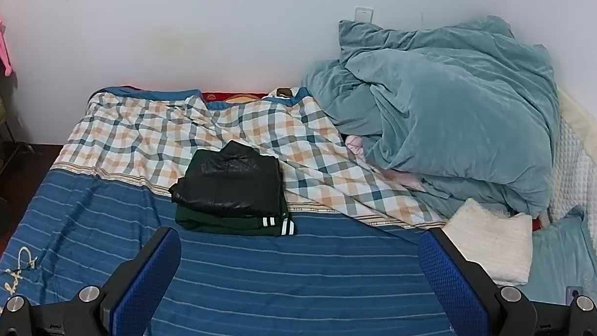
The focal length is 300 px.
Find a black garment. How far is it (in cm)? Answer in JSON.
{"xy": [227, 179], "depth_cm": 82.8}
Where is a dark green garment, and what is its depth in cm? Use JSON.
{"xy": [248, 227], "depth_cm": 76.3}
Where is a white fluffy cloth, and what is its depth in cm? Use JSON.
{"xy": [492, 242], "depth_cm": 68.9}
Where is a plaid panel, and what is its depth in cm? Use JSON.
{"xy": [203, 135], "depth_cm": 105.7}
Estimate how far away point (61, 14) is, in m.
0.99
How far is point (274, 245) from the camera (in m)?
0.76
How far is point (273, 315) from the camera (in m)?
0.61
